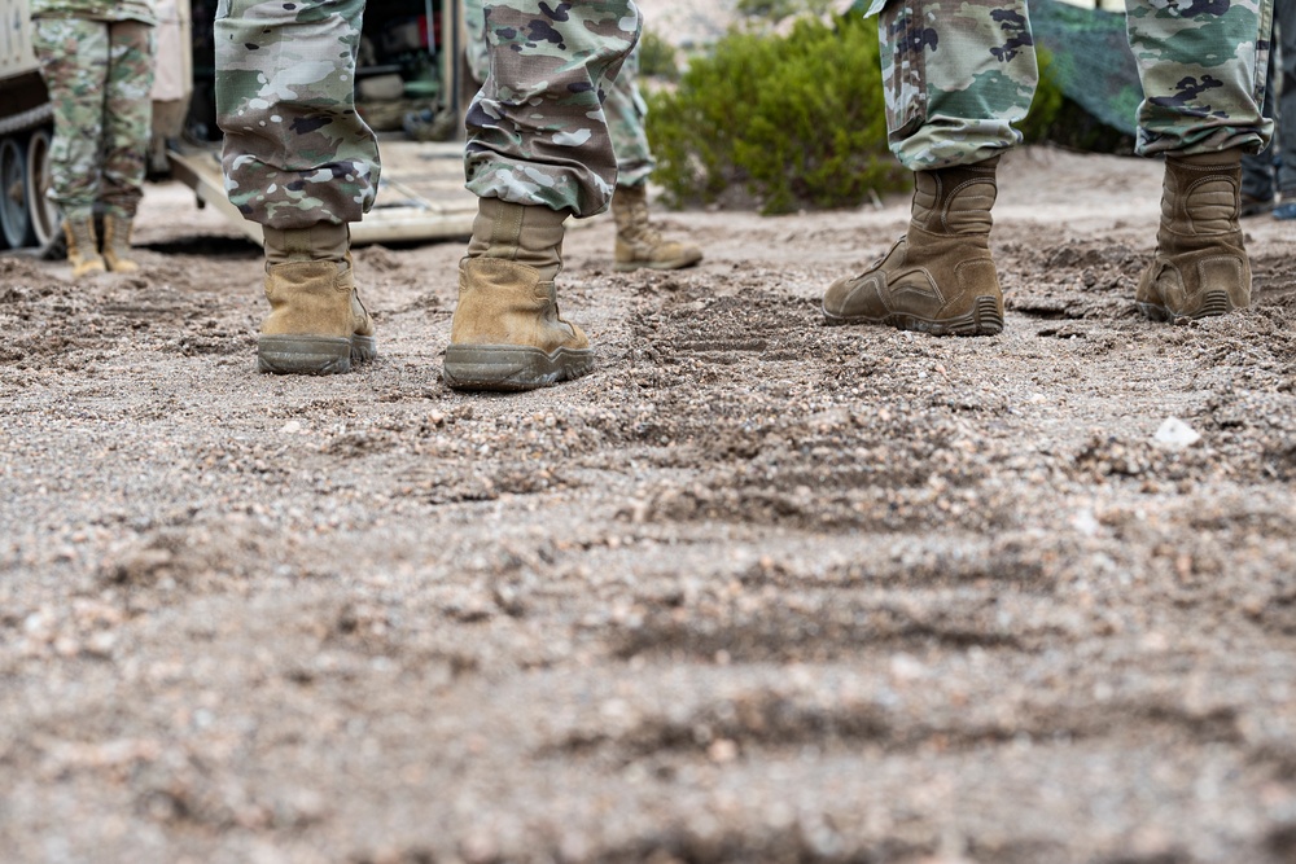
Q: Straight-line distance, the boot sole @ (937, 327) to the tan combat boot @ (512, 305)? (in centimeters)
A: 55.4 centimeters
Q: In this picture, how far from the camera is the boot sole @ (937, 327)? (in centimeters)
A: 246.7 centimeters
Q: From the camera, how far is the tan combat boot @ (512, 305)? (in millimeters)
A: 2265 millimeters
